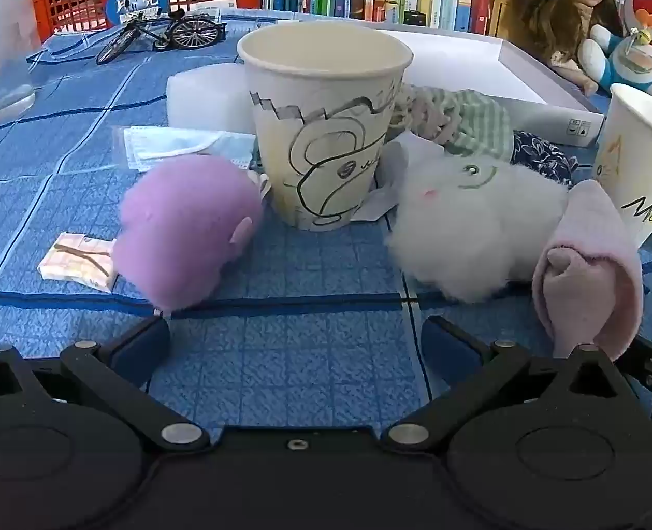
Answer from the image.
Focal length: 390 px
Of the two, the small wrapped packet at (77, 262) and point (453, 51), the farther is point (453, 51).
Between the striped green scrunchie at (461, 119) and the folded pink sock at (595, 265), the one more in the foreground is the folded pink sock.
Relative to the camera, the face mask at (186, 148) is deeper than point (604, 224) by 5.1 centimetres.
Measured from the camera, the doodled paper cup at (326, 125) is 14.3 centimetres away.
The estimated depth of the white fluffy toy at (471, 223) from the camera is 14.9 centimetres.
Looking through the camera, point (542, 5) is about 40.2 centimetres away.
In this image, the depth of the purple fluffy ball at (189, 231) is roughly 14.4 centimetres.
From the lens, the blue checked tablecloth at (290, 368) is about 14.3 centimetres away.
